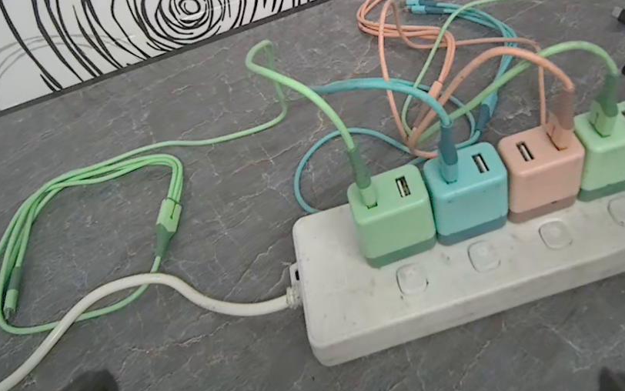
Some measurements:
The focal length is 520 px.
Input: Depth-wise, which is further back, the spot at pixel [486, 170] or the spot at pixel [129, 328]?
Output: the spot at pixel [129, 328]
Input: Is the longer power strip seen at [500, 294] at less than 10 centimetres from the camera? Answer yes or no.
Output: no
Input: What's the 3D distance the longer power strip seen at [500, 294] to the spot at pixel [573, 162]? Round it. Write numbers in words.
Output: eight centimetres
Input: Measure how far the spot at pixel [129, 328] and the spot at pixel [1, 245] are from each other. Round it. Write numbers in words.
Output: thirteen centimetres
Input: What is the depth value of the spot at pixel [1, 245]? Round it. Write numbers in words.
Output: forty-one centimetres
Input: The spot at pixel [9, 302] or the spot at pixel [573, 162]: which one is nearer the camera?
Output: the spot at pixel [573, 162]
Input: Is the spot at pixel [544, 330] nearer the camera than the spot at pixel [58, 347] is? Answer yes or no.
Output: yes
